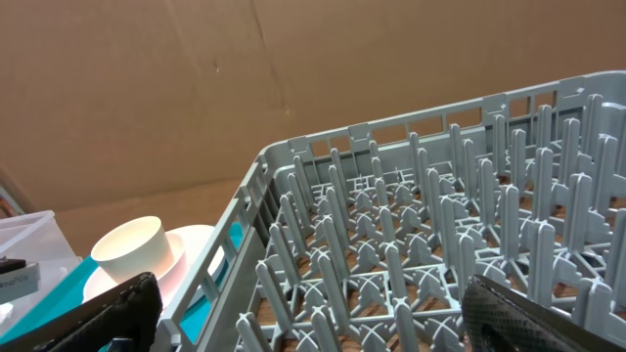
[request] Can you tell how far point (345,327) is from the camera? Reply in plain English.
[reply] The photo places point (345,327) at a depth of 10.6 in.
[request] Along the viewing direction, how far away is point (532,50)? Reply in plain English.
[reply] The distance between the camera and point (532,50) comes out to 19.5 in.
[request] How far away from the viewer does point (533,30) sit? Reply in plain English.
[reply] The z-distance from the camera to point (533,30) is 19.0 in.
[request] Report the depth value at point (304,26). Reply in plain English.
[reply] The distance between the camera and point (304,26) comes out to 20.7 in.
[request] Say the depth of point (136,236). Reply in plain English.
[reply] From where the picture was taken, point (136,236) is about 13.9 in away.
